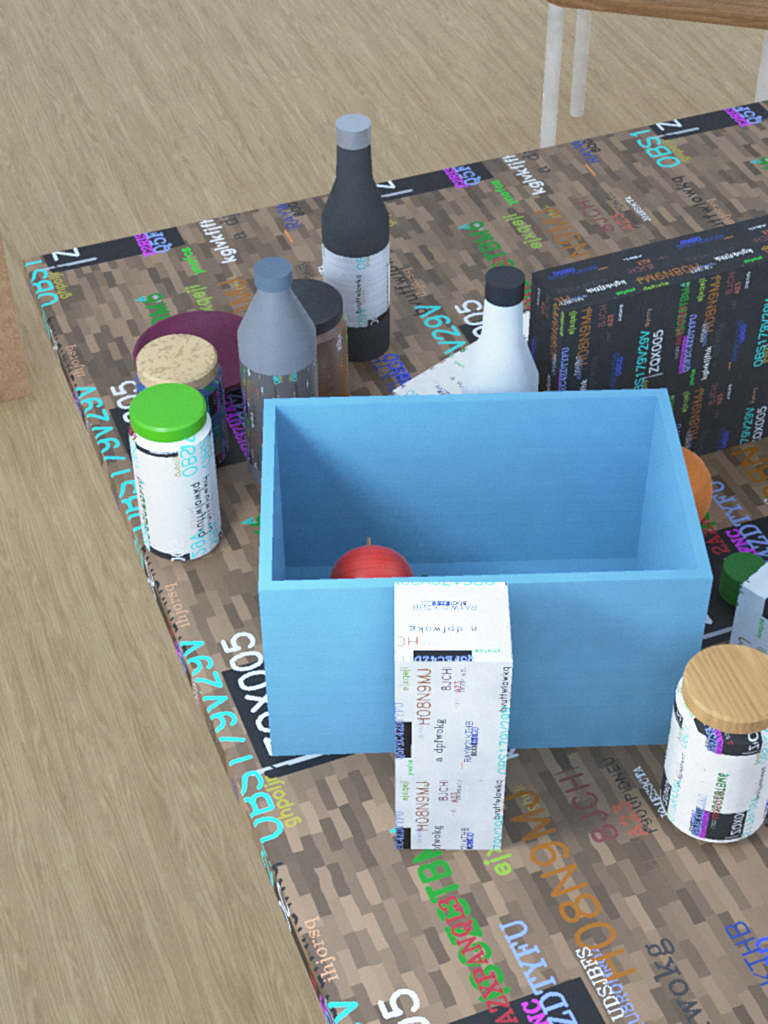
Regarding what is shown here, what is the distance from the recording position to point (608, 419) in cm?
129.9

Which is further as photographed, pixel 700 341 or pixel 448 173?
pixel 448 173

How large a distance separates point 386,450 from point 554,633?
0.22m

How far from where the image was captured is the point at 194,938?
2.15 meters

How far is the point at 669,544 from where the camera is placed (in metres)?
1.25

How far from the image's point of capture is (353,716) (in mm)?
1227

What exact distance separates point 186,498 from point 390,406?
0.19m

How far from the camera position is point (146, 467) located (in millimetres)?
1334

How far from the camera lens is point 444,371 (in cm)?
156.6

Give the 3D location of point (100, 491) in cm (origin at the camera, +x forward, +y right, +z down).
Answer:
(276.1, -45.2, -3.3)

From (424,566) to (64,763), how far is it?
1110 millimetres

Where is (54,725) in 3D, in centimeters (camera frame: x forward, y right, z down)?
(240.4, -45.7, 29.6)

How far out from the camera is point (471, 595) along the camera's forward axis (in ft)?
3.62

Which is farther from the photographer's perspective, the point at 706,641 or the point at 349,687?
the point at 706,641

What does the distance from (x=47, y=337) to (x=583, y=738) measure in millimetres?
2011

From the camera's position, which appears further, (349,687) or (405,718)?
(349,687)

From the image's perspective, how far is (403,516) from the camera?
4.461 ft
